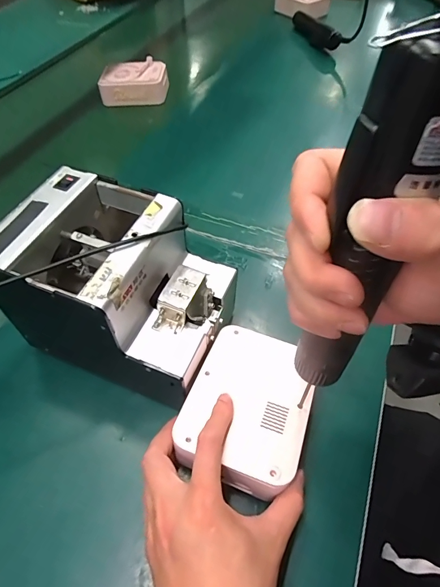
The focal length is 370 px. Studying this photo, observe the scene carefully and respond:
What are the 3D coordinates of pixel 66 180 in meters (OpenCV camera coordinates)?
(-0.135, -0.100, 0.324)

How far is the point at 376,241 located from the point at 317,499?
0.247 metres

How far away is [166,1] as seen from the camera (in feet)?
3.823

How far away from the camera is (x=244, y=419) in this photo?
295 mm

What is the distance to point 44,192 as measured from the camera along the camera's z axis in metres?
0.315

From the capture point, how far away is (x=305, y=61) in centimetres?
83.3

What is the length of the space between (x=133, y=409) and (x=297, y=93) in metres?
0.744

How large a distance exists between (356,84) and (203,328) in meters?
0.684

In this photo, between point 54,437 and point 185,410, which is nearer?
point 185,410

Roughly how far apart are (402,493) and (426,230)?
405mm

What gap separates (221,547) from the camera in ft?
0.739

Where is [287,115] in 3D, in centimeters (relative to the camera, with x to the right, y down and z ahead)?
(14.4, -37.9, 78.3)

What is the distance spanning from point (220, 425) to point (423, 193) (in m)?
0.207

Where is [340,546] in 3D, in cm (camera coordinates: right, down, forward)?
(9.0, 19.0, 27.7)

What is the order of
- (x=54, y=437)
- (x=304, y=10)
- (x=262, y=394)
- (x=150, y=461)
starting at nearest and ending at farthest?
(x=150, y=461) < (x=262, y=394) < (x=54, y=437) < (x=304, y=10)

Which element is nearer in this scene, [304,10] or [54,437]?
[54,437]

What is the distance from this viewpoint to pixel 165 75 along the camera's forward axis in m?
0.742

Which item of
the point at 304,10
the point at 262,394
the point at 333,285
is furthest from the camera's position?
the point at 304,10

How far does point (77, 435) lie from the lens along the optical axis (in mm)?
343

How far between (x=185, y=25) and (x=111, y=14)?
0.210 meters

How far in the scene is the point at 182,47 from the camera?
1.092 m

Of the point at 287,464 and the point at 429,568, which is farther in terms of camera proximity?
the point at 429,568

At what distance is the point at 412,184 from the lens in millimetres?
132
